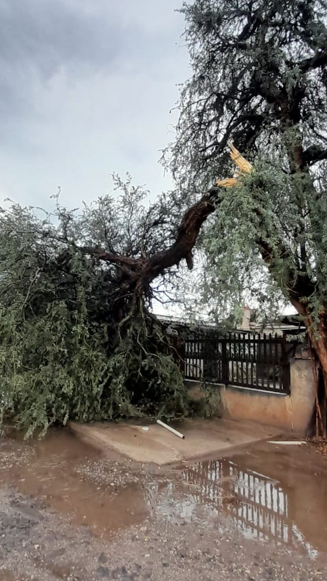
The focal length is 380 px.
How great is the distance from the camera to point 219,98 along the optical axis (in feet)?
23.2

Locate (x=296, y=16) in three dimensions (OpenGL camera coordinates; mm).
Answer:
(2131, 4413, -6240)

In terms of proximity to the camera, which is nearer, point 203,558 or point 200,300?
point 203,558

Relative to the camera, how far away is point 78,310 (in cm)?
661

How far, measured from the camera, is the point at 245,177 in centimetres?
493

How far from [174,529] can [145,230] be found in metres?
5.65

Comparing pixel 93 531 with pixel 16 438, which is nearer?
pixel 93 531

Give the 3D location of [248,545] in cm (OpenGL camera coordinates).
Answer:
(66, -201, -308)

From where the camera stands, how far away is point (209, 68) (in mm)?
7081

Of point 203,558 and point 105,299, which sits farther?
point 105,299

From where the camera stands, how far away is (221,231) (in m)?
4.97

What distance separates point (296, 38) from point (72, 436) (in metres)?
7.46

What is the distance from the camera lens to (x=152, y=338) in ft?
25.1

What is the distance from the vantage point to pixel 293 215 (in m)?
4.75

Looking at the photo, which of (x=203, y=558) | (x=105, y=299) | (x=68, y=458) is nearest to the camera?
(x=203, y=558)

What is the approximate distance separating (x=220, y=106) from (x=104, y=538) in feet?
22.6

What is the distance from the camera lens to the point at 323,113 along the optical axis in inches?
270

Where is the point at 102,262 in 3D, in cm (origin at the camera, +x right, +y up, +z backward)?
(-121, 55, -737)

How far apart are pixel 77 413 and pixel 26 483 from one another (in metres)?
2.35

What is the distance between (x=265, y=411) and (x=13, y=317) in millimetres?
4625

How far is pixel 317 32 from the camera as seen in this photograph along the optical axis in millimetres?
6030

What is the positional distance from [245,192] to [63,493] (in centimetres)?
401

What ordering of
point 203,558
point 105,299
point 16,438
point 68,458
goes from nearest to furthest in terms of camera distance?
point 203,558
point 68,458
point 16,438
point 105,299
